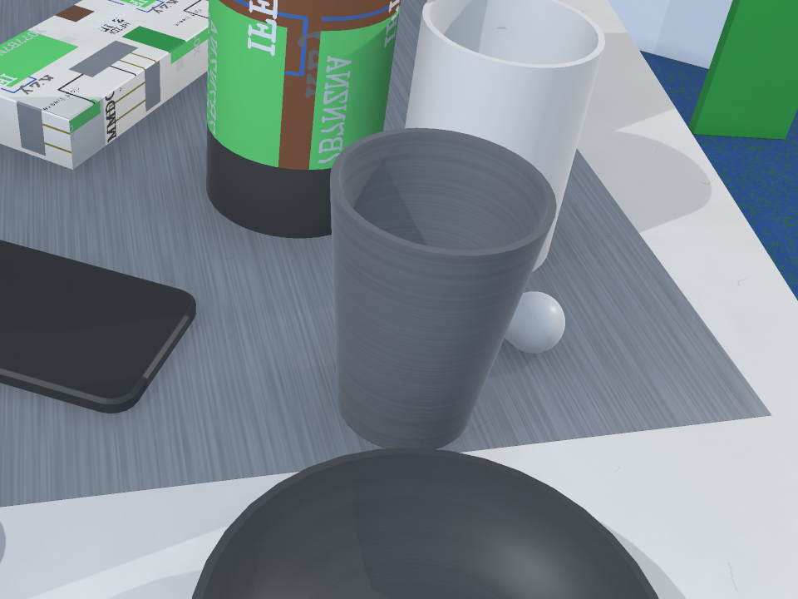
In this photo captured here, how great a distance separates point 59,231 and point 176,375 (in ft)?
0.37

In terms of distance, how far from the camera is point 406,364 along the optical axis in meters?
0.37

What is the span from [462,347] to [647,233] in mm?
223

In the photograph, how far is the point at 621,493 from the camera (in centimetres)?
40.8

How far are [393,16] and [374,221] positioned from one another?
115 mm

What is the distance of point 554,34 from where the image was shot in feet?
1.63

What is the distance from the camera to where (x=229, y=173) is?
0.50 m

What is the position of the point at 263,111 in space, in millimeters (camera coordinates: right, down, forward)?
(-62, -85, 468)

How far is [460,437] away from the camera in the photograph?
1.379ft

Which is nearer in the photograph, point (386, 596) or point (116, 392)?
point (386, 596)

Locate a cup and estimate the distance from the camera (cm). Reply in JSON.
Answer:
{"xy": [421, 296], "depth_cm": 34.8}

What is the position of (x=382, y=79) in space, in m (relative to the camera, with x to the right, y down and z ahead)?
(-0.008, -0.103, 0.483)

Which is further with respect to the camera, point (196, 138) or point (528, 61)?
point (196, 138)

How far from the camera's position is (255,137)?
478mm

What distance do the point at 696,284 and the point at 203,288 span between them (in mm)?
246

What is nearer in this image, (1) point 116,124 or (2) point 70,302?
(2) point 70,302

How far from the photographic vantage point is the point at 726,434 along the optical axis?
0.44m

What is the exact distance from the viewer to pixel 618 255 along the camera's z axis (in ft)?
1.76
